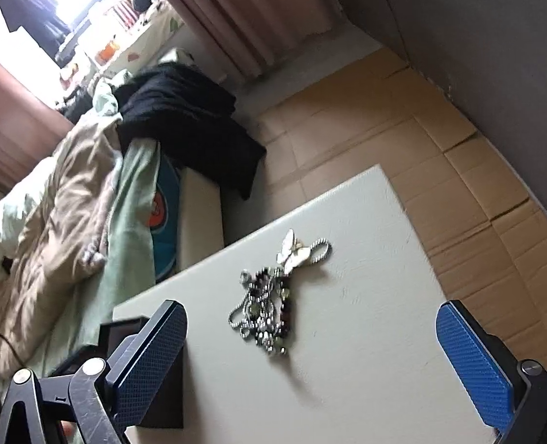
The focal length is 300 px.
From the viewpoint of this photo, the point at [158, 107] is 801 mm away.
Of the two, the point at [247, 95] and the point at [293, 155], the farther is the point at [247, 95].
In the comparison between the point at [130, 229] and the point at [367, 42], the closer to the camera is the point at [130, 229].
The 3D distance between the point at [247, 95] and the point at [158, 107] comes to 809 mm.
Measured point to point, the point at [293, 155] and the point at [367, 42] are 705 mm apart.
